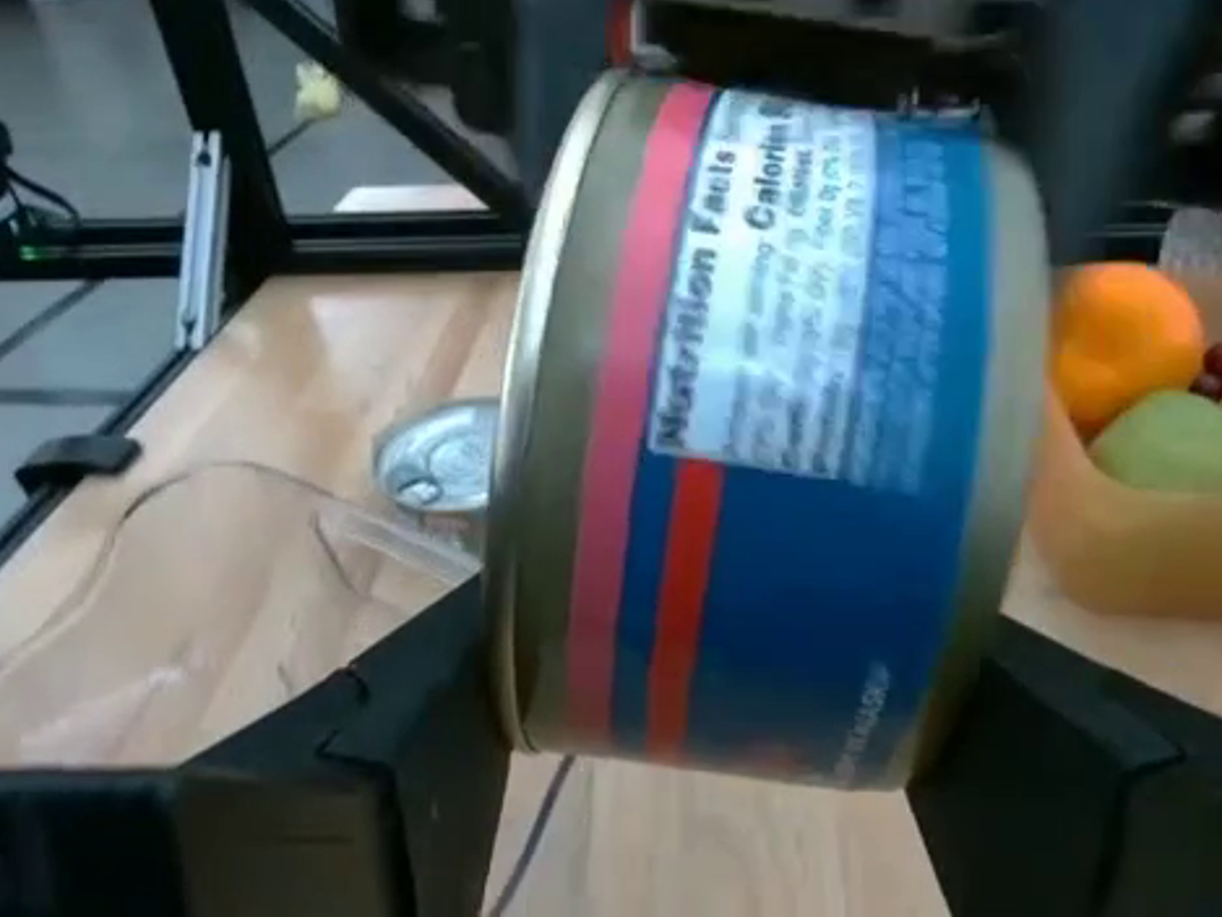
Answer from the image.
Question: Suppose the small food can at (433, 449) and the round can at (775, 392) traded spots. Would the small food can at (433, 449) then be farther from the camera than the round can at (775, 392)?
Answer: no

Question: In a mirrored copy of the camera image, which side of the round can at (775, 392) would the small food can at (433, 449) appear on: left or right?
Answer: right

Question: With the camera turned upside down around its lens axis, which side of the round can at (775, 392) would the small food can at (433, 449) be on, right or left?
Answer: right

